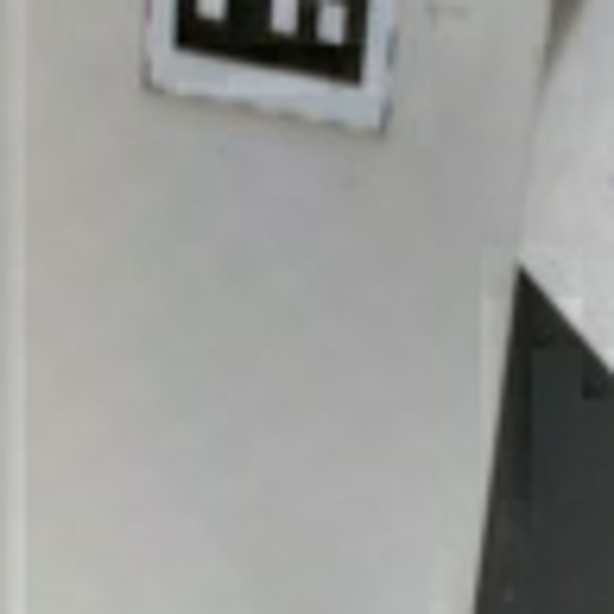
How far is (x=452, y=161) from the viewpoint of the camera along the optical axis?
0.11m

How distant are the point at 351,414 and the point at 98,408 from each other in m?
0.03

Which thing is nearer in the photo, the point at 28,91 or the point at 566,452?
the point at 28,91

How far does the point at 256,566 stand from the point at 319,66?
0.118 ft

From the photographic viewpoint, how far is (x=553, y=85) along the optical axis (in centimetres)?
12.3

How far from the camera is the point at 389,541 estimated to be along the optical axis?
119mm

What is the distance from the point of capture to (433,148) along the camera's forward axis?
0.11 m

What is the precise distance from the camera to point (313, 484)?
116 mm

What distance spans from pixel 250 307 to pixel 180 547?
0.02 m

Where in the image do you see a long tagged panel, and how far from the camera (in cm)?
(256, 142), 10.6 cm

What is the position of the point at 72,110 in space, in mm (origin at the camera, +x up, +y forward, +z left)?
(12, 105, 24)

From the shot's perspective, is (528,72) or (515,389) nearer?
(528,72)

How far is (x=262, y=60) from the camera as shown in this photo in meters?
0.10

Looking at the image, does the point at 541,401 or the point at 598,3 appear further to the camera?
the point at 541,401

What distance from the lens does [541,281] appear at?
13.0 centimetres

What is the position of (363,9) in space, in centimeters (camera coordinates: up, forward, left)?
(1.7, 10.2, -0.6)

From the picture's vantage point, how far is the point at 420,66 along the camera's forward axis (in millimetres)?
103
